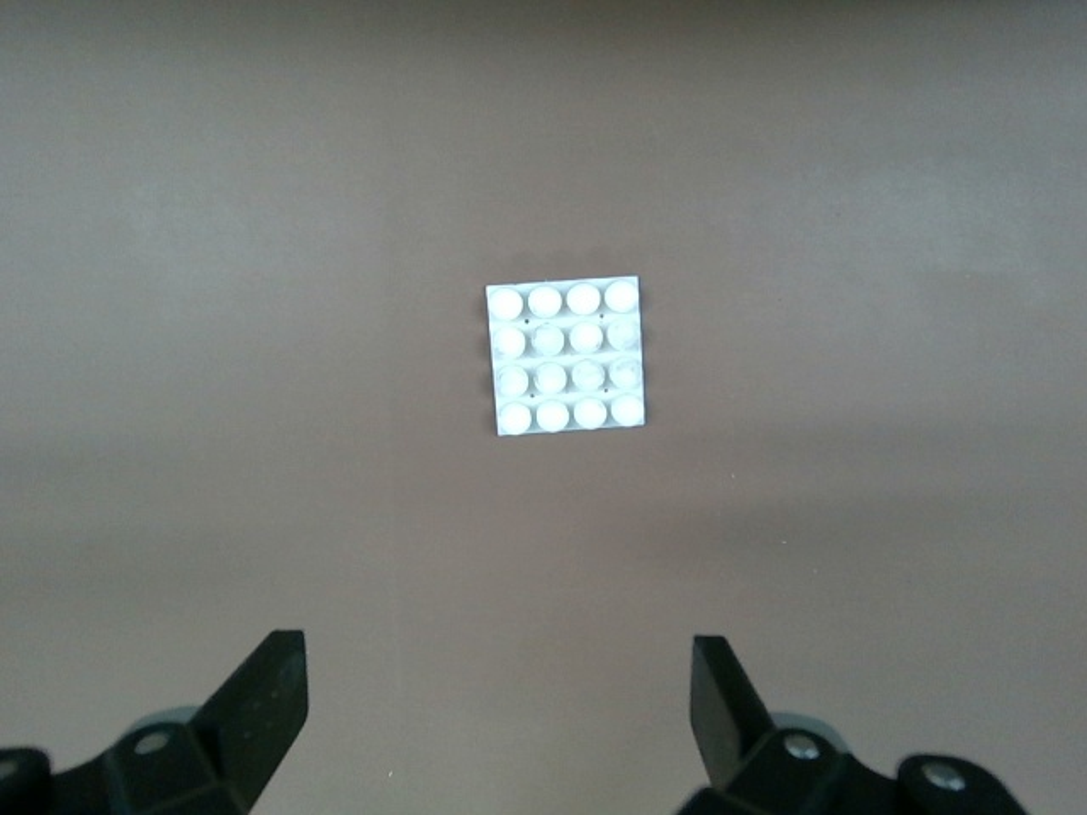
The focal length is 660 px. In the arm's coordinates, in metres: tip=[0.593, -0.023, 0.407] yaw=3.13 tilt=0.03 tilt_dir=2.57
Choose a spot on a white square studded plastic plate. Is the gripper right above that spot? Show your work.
White square studded plastic plate: at (564, 335)
Where the gripper would land: (520, 419)
Offset right in the picture ≈ 0.038 m
Offset up in the picture ≈ 0.070 m
Picture right, in the arm's axes = (cos(yaw), sin(yaw)) = (cos(3.13), sin(3.13)) = (-1.000, 0.012)
Picture up, in the arm's axes = (-sin(yaw), cos(yaw)) = (-0.012, -1.000)
Move = offset right × picture right + offset up × picture up = 0.038 × (-1.000, 0.012) + 0.070 × (-0.012, -1.000) = (-0.039, -0.070) m
Target = tip + move = (0.593, -0.023) + (-0.039, -0.070) = (0.554, -0.093) m
Length of the move = √((-0.039)² + (-0.070)²) = 0.080 m
Lined up (within 0.02 m)? 0.080 ≥ 0.02, so no
